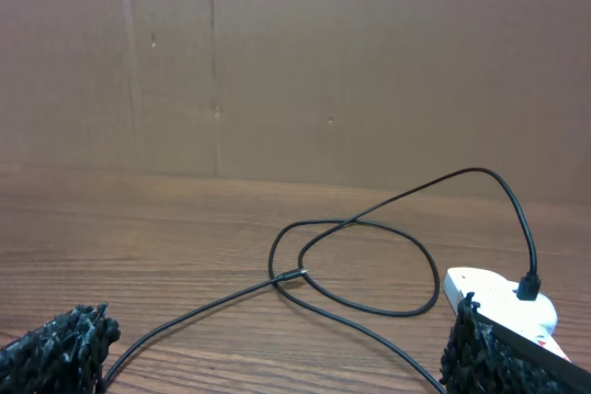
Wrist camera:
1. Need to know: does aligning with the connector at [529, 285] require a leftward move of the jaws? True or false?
False
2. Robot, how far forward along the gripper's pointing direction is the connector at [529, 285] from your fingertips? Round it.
~16 centimeters
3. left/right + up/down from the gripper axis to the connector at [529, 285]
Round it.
Right by 20 centimeters and down by 11 centimeters
